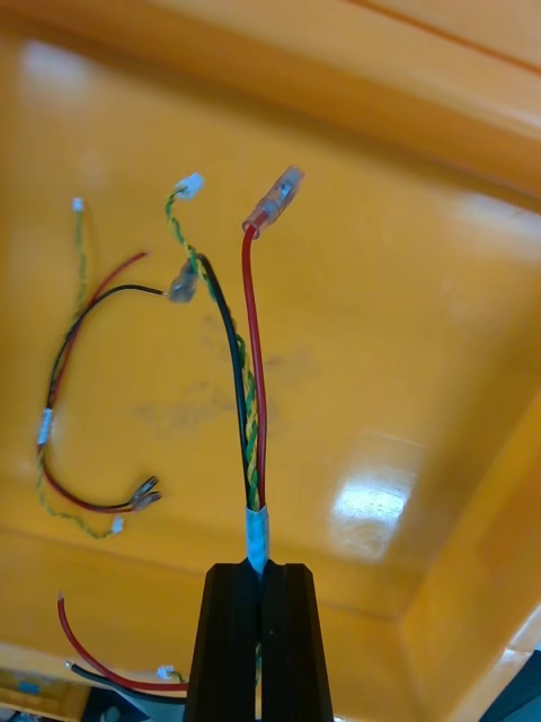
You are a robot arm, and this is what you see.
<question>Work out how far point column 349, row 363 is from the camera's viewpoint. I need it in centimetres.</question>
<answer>roughly 22.6 cm</answer>
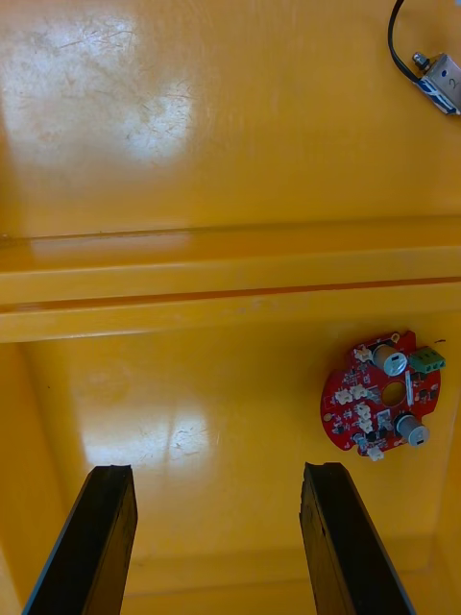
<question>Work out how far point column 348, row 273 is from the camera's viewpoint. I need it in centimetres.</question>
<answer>roughly 17.3 cm</answer>
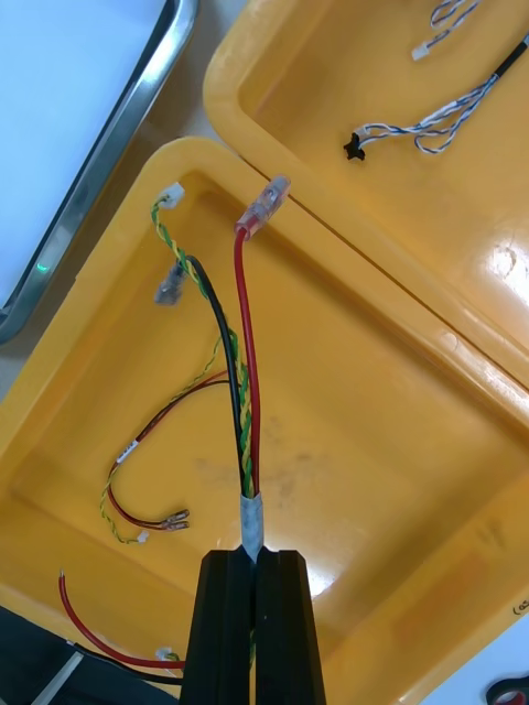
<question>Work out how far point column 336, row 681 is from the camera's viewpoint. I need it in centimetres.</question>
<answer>roughly 35.2 cm</answer>
